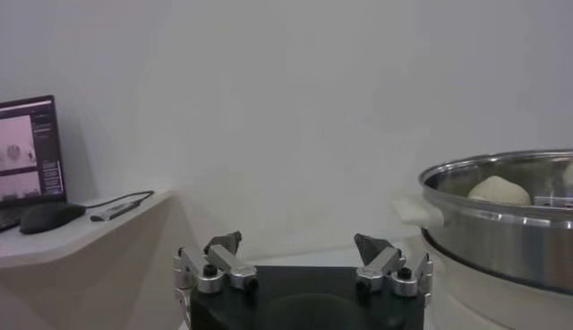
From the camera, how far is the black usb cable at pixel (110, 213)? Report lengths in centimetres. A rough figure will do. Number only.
52

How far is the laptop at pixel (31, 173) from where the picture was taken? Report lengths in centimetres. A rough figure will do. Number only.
69

